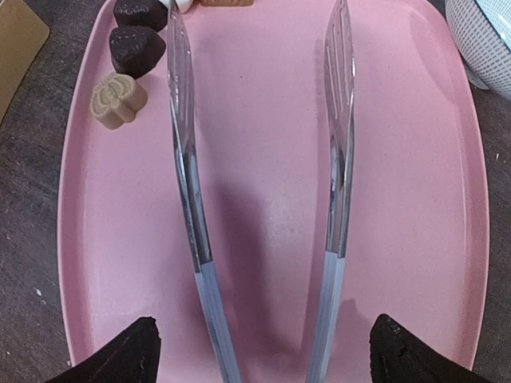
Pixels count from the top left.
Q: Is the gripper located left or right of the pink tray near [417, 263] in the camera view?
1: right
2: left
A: 2
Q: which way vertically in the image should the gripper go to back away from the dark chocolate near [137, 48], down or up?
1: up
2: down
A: 2
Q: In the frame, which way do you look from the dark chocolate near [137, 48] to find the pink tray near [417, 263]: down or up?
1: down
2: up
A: 1
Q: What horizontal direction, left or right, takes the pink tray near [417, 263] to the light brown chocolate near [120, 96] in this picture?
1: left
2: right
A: 1
